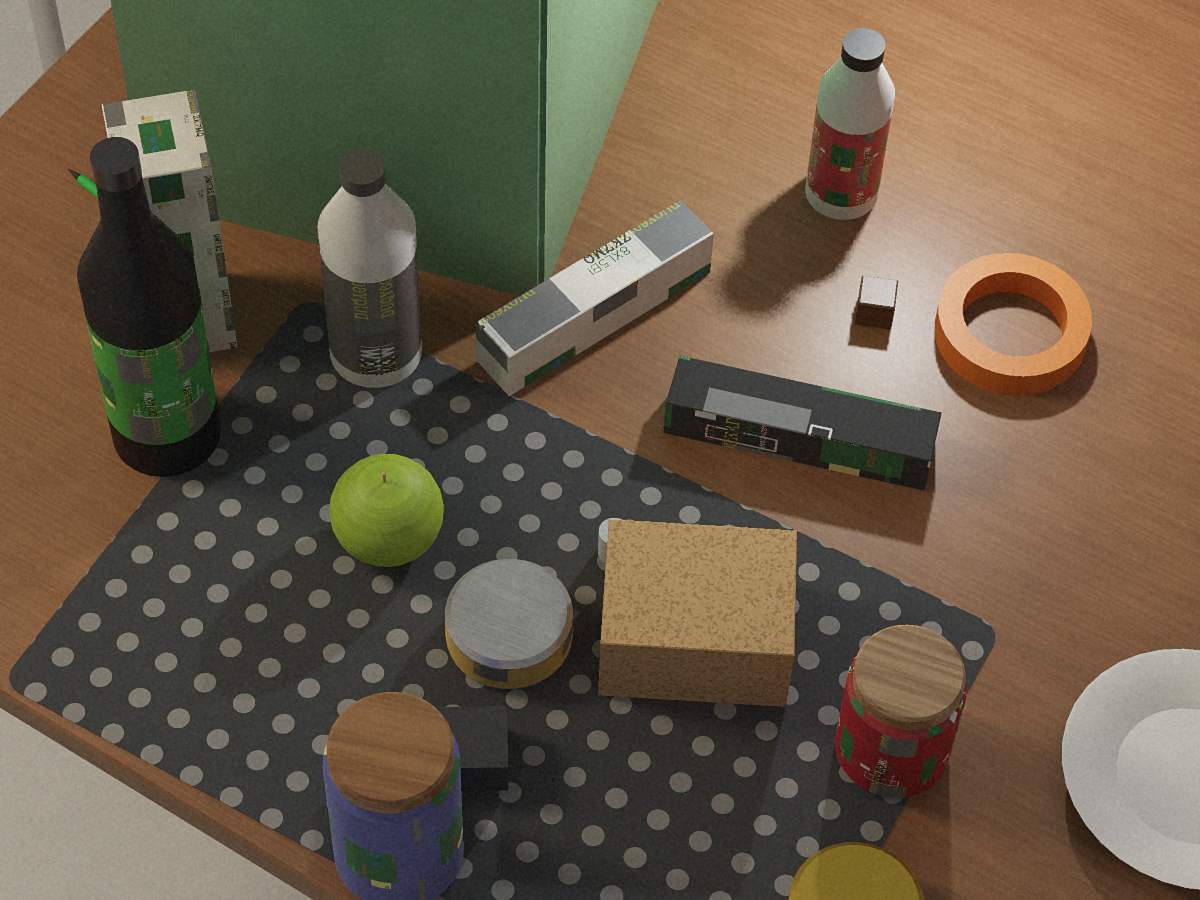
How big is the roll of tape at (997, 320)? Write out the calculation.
Physical span ≈ 10.9 cm
Endpoints: (938, 307), (1087, 341)
Apparent span = √((1087 - 938)² + (341 - 307)²) = 153 px
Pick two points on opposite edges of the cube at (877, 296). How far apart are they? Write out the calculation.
Physical span ≈ 3.5 cm
Endpoints: (873, 326), (880, 278)
Apparent span = √((880 - 873)² + (326 - 278)²) = 49 px
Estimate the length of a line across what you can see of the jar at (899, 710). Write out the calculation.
Physical span ≈ 7.4 cm
Endpoints: (843, 696), (958, 725)
Apparent span = √((958 - 843)² + (725 - 696)²) = 119 px
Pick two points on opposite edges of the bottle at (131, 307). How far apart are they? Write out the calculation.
Physical span ≈ 7.4 cm
Endpoints: (85, 315), (199, 297)
Apparent span = √((199 - 85)² + (315 - 297)²) = 115 px
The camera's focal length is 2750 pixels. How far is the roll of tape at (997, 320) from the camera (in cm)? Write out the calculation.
Distance = focal length · physical span / apparent span = 2750 · 10.9 / 153 = 195.9 cm
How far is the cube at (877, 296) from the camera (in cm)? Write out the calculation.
Distance = focal length · physical span / apparent span = 2750 · 3.5 / 49 = 196.4 cm
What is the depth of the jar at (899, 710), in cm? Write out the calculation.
Distance = focal length · physical span / apparent span = 2750 · 7.4 / 119 = 171.0 cm
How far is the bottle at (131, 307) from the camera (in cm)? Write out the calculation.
Distance = focal length · physical span / apparent span = 2750 · 7.4 / 115 = 177.0 cm
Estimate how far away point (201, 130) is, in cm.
182.8
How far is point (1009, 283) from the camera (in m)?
2.017
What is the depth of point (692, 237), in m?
1.985
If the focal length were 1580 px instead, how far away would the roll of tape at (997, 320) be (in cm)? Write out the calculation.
Distance = focal length · physical span / apparent span = 1580 · 10.9 / 153 = 112.6 cm
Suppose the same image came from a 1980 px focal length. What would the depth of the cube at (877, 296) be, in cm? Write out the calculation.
Distance = focal length · physical span / apparent span = 1980 · 3.5 / 49 = 141.4 cm
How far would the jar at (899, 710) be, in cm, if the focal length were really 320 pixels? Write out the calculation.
Distance = focal length · physical span / apparent span = 320 · 7.4 / 119 = 19.9 cm
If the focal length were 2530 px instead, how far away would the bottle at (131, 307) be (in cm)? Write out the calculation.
Distance = focal length · physical span / apparent span = 2530 · 7.4 / 115 = 162.8 cm
